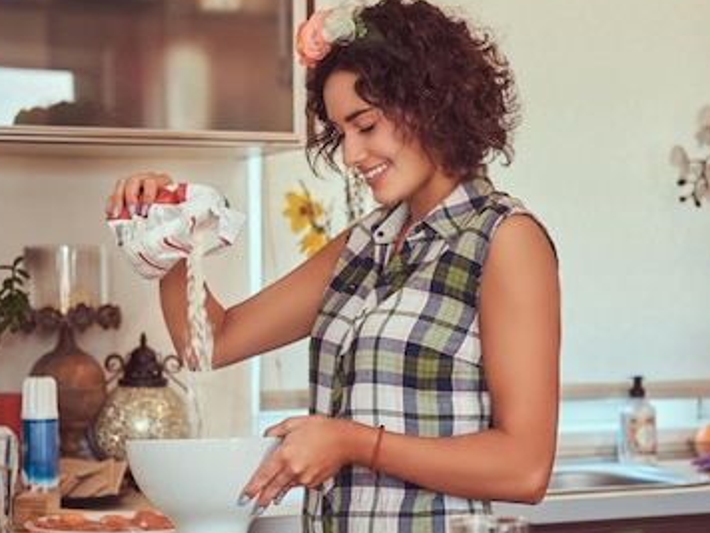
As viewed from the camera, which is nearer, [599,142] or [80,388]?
[80,388]

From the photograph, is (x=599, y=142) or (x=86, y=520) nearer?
(x=86, y=520)

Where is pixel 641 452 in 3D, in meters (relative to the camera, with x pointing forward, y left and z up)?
(3.90, -0.65, -0.42)

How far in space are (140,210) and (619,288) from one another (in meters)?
2.01

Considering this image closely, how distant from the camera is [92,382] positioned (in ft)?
11.3

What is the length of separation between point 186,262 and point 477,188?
44 cm

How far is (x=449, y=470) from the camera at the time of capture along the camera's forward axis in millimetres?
2113

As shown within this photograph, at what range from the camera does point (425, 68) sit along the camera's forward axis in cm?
226

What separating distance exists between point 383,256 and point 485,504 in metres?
0.38

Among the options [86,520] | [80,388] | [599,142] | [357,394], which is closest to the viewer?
[357,394]

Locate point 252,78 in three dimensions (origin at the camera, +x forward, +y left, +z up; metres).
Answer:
(3.41, 0.20, 0.37)

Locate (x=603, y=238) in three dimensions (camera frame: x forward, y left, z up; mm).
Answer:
(4092, -589, 66)

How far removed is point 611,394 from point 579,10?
0.91 metres

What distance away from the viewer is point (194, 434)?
9.85ft

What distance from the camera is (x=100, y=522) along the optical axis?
104 inches

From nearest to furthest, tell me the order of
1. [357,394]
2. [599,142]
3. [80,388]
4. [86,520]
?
[357,394] → [86,520] → [80,388] → [599,142]

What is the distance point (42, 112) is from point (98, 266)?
46 centimetres

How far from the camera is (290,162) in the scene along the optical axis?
379cm

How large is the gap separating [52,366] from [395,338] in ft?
4.63

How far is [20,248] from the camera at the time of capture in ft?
11.8

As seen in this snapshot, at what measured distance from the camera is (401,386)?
2218 mm

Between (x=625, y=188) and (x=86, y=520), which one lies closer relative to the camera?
(x=86, y=520)

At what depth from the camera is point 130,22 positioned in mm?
3315
